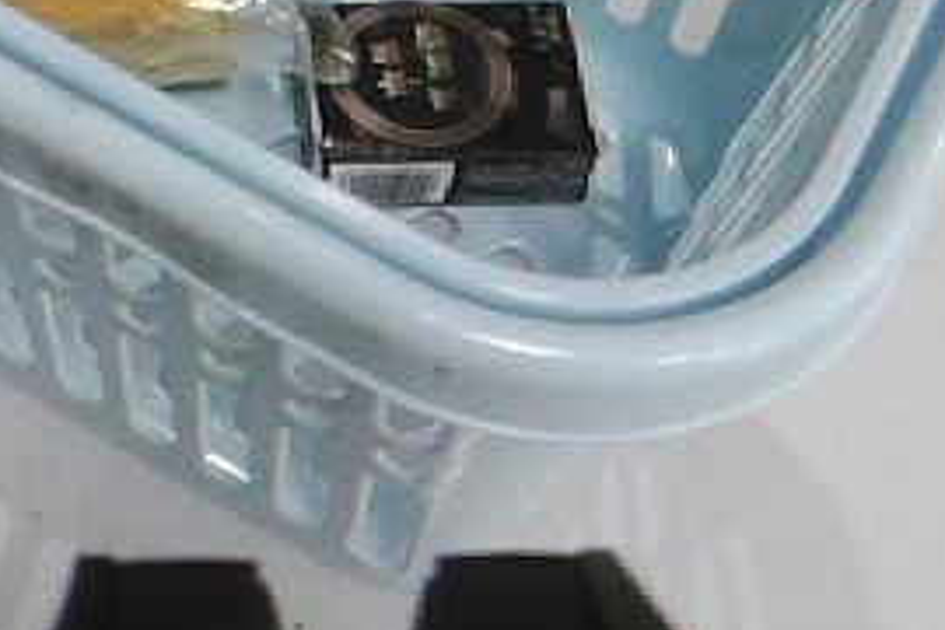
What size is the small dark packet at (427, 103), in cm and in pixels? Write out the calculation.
True span ≈ 6.8 cm
Edge pixels: (316, 103), (582, 103)
Apparent span = 582 − 316 = 266 px
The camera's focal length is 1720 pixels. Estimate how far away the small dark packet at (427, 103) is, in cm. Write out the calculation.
Distance from the camera = focal length × true span / apparent span = 1720 × 6.8 / 266 = 44.0 cm
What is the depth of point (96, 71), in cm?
24.7
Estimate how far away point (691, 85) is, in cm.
46.0
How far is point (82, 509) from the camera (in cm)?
40.7
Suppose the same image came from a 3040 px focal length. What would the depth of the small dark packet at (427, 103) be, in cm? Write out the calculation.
Distance from the camera = focal length × true span / apparent span = 3040 × 6.8 / 266 = 77.7 cm
